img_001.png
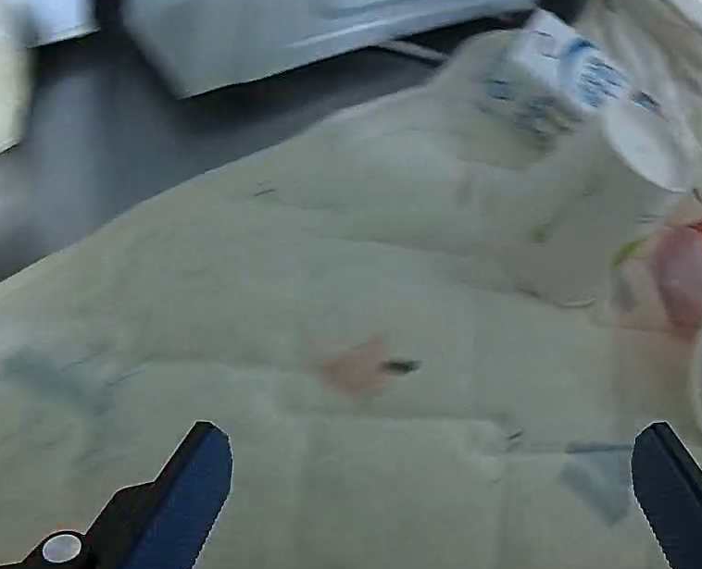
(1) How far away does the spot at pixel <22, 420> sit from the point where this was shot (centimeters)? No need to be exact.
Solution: 17 cm
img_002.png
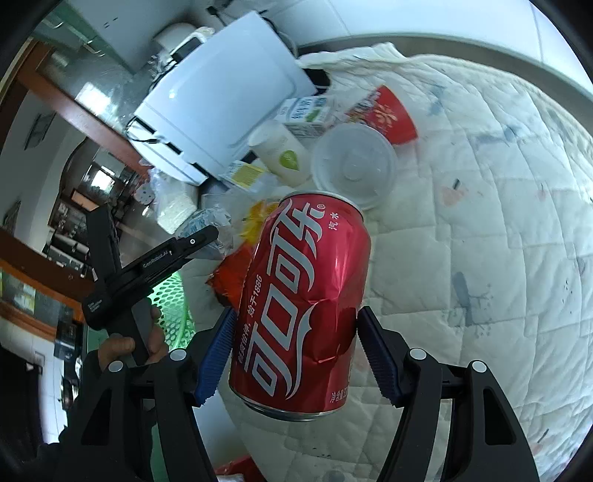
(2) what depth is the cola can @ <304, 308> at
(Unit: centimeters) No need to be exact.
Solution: 9 cm
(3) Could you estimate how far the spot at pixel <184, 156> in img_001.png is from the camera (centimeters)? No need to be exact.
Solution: 26 cm
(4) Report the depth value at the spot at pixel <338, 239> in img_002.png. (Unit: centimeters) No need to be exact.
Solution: 10 cm
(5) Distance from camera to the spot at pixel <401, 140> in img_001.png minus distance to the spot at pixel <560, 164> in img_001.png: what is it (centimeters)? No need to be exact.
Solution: 6 cm
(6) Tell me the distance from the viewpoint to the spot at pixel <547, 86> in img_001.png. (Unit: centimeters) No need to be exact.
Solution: 28 cm
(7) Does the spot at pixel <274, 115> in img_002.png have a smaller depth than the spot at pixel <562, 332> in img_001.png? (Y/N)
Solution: N
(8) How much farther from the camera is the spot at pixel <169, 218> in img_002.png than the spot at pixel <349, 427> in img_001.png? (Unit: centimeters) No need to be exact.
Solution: 27 cm
